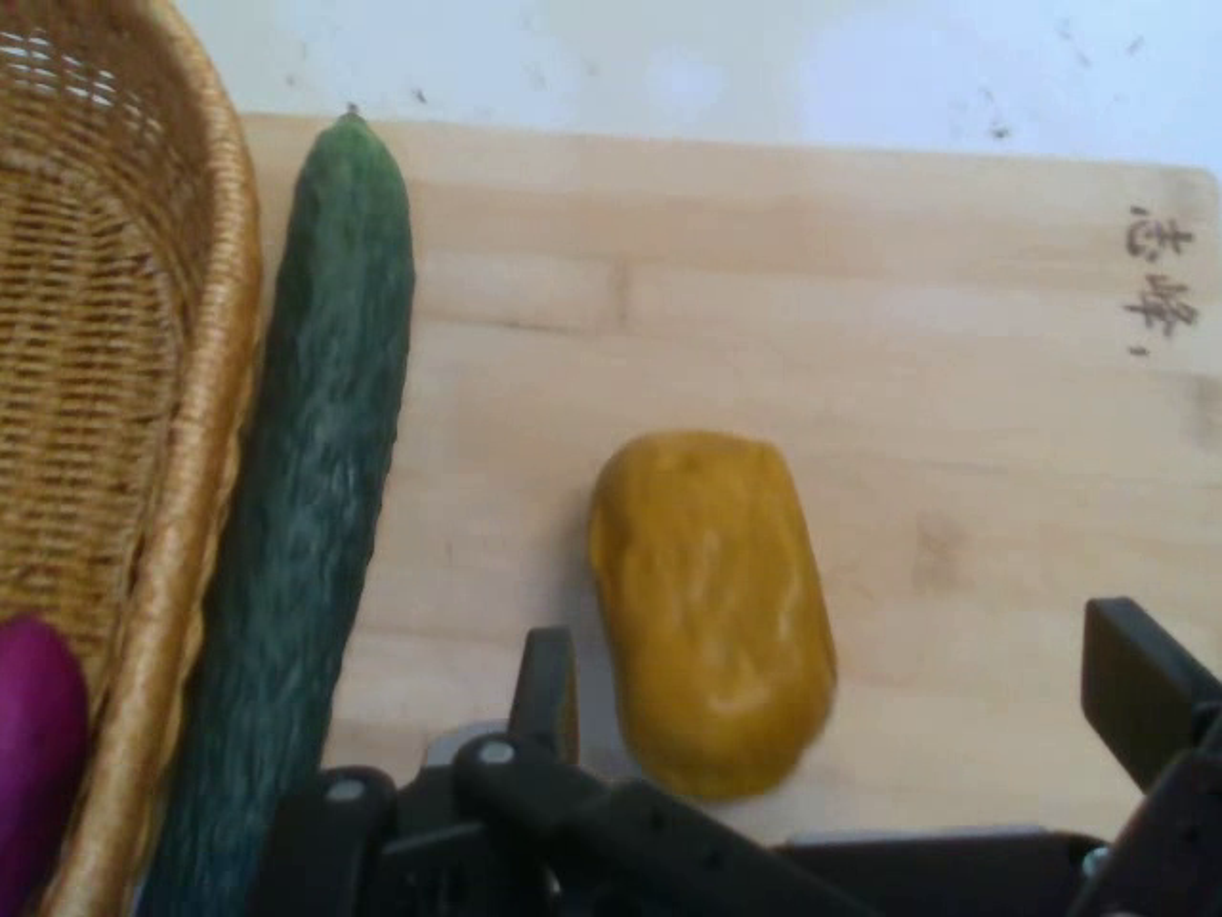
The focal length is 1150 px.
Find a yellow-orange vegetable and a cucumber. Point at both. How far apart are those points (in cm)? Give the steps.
Yellow-orange vegetable: pixel (709, 604), depth ≈ 27.5 cm
Cucumber: pixel (302, 553), depth ≈ 29.0 cm
Difference across the image ≈ 10.1 cm
Depth difference = 29.0 - 27.5 = 1.5 cm
Total distance = sqrt(difference across the image^2 + depth difference^2) = sqrt(10.1^2 + 1.5^2) = 10.2 cm
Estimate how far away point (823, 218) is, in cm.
35.9
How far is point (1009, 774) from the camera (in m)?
0.305
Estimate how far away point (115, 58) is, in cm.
33.8
